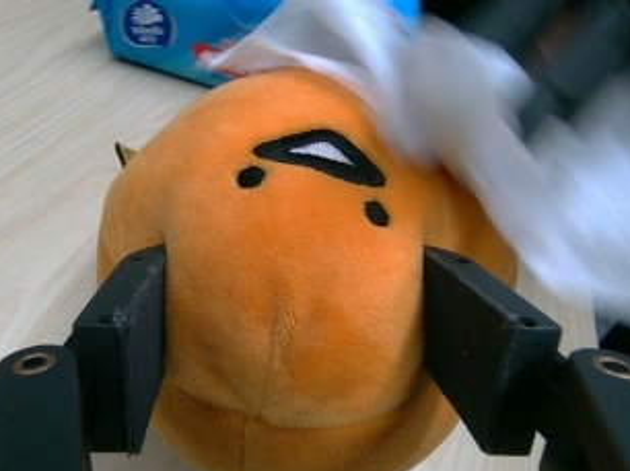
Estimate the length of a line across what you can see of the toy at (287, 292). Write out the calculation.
Actual size ~ 7.6 cm
Edges: (165, 439), (397, 161)
Apparent size = sqrt((397 - 165)**2 + (439 - 161)**2) = 362 px
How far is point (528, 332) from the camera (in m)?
0.07
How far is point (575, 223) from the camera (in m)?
0.09
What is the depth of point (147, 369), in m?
0.08
